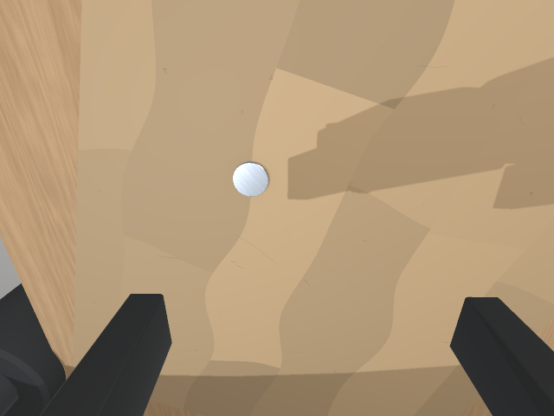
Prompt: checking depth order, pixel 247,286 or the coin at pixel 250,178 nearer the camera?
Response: The coin at pixel 250,178

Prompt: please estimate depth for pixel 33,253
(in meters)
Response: About 0.200 m

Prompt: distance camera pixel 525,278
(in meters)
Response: About 0.178 m

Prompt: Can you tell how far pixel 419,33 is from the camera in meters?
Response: About 0.132 m

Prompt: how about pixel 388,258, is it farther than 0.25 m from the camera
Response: Nope

